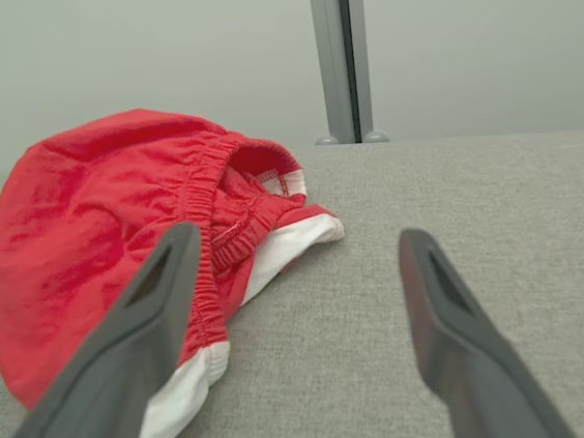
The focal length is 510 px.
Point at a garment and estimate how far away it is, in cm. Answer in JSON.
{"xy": [144, 171], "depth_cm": 25.8}
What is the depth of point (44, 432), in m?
0.062
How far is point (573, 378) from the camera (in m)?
0.198
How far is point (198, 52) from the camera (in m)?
0.703
